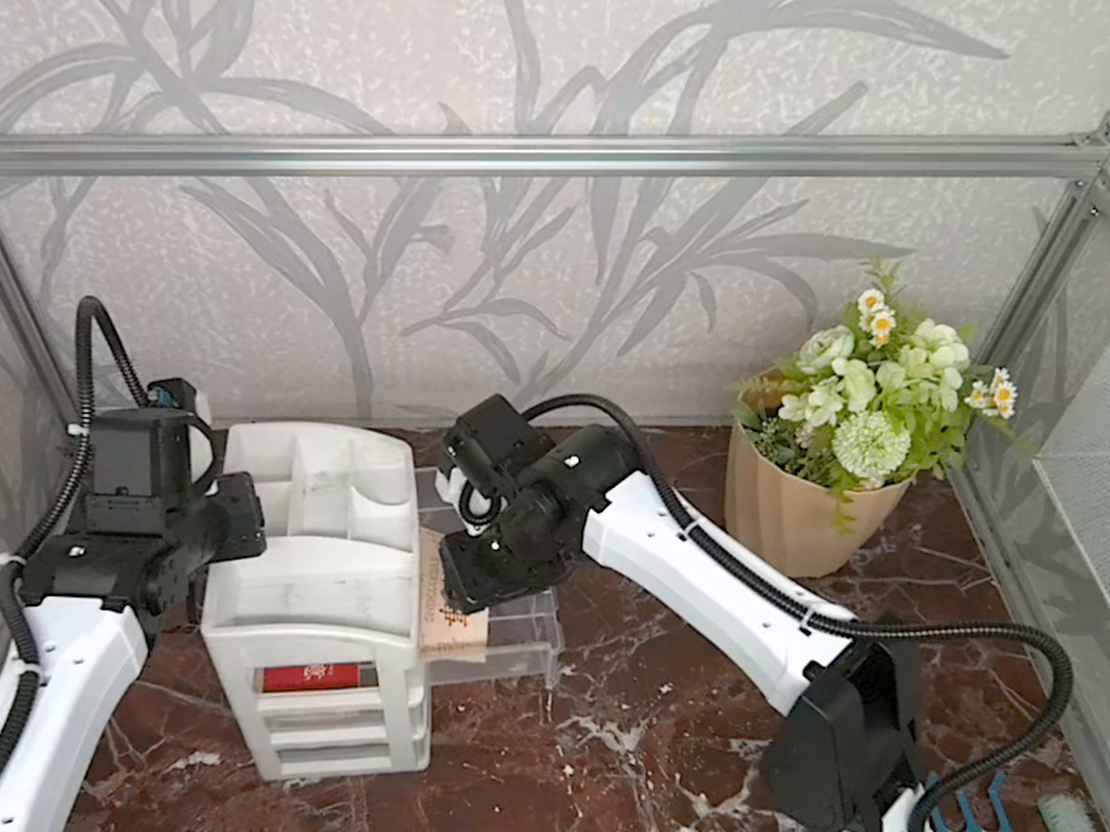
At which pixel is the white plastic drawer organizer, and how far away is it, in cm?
(315, 634), 74.2 cm
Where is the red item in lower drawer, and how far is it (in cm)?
(295, 677), 90.5 cm
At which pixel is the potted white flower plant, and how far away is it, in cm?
(869, 404), 84.8 cm
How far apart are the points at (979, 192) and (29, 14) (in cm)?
99.1
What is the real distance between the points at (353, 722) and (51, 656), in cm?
40.3
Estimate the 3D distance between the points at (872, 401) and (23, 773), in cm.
73.8
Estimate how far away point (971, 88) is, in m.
0.936
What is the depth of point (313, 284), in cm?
111.1
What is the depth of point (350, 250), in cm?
107.3
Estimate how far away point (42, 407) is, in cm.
118.8
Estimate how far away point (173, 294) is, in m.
1.116
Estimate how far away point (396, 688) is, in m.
0.803
